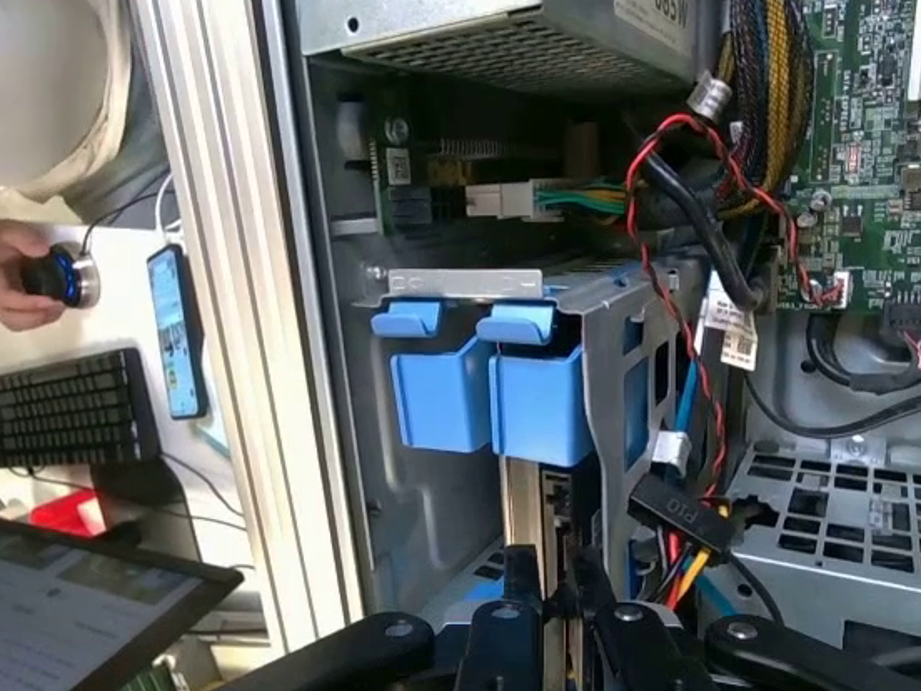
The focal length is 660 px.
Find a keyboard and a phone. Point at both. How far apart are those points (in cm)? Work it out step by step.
Keyboard: pixel (75, 409), depth ≈ 74.2 cm
Phone: pixel (179, 329), depth ≈ 62.0 cm
Difference in the image plane ≈ 19.7 cm
Depth difference = 74.2 − 62.0 = 12.2 cm
Total distance = √(difference in the image plane² + depth difference²) = √(19.7² + 12.2²) = 23.2 cm
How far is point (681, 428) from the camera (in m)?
0.217
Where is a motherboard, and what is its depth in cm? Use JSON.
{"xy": [913, 204], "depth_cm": 22.4}
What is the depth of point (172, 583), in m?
0.576
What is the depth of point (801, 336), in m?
0.267
